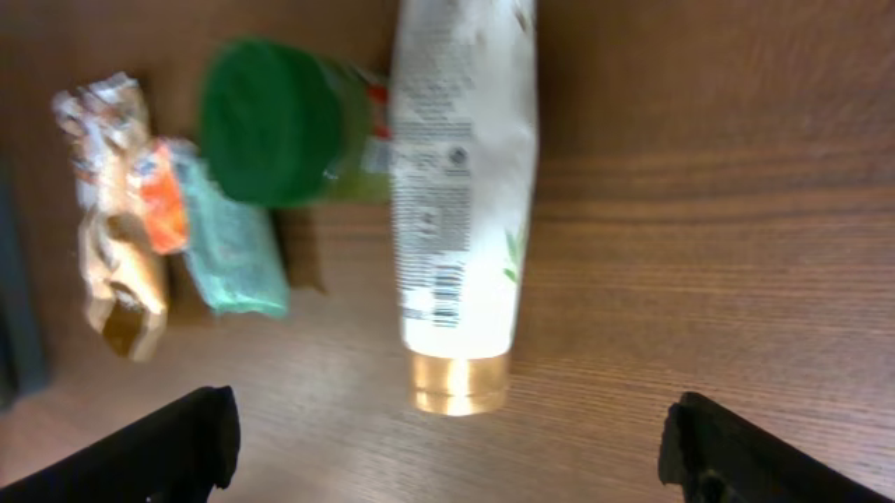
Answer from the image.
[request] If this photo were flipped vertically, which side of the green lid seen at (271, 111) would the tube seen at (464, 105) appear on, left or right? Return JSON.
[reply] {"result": "right"}
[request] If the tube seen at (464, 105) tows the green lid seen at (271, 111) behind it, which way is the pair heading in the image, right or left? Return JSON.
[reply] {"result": "right"}
